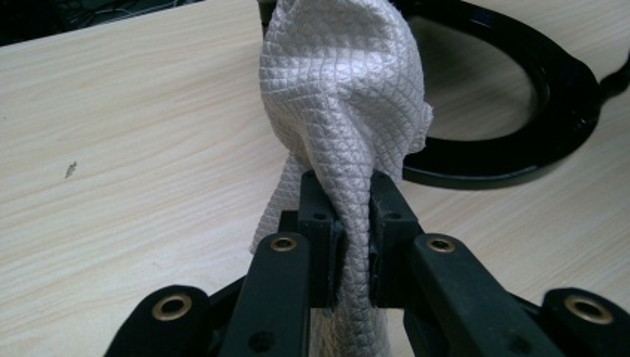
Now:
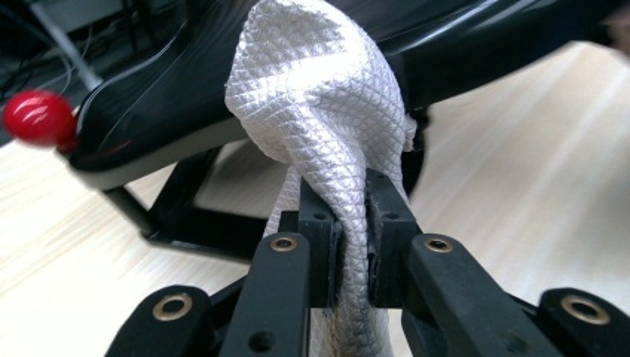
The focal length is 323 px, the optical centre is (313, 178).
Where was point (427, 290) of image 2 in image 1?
on the gripper
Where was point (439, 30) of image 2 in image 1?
out of view
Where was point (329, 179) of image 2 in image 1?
moved
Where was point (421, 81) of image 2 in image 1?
moved
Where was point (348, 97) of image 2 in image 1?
moved
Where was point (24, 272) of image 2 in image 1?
[153, 117]
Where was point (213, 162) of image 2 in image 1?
hidden
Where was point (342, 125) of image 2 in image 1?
moved
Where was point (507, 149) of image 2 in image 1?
out of view
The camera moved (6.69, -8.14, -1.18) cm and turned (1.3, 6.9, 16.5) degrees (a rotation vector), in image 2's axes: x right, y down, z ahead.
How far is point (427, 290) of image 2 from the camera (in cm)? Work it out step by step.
In image 1: it moves with the camera, so can't triangulate
Estimated depth ≈ 6.2 cm
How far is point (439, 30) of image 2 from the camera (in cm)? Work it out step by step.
In image 1: out of view, so can't triangulate
Estimated depth ≈ 9.4 cm
